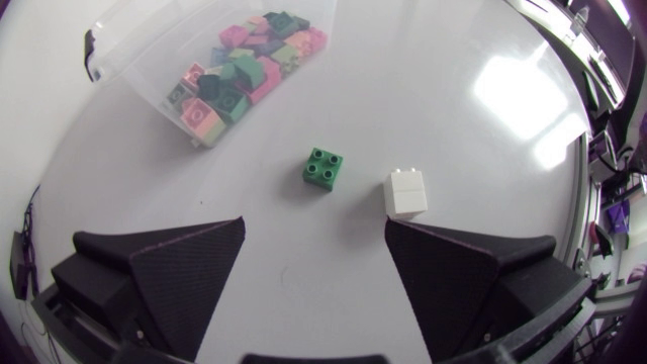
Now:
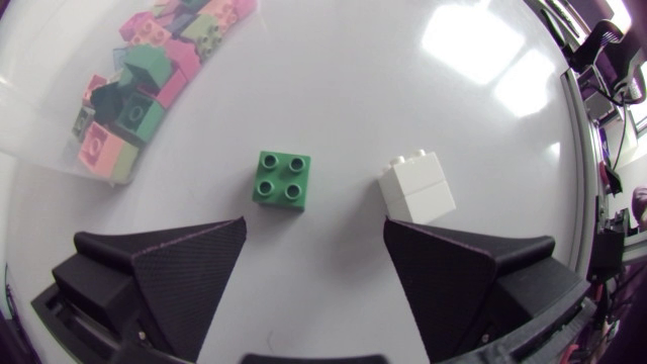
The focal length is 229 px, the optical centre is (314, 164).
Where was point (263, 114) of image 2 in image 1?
[319, 125]
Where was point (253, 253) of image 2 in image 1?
[290, 211]
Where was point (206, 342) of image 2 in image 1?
[235, 267]
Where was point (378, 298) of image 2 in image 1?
[365, 263]
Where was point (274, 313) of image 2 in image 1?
[293, 254]
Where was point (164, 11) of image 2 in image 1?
[256, 30]
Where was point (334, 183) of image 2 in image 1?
[354, 178]
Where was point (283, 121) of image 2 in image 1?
[331, 133]
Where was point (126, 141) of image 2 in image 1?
[221, 118]
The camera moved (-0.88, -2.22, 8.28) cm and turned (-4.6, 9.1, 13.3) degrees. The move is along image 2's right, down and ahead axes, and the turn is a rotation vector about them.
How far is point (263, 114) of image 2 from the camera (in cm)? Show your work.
Same point in image 1: (319, 125)
Lens distortion: small
Corrected for the turn = (319, 125) rotated by (4.6, -9.1, -13.3) degrees = (271, 109)
Parallax in x = 271 - 263 = 8 px, too small to triangulate
Estimated depth: about 16.7 cm
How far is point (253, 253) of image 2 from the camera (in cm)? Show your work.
Same point in image 1: (290, 211)
Lens distortion: too large to triangulate
Estimated depth: about 13.7 cm
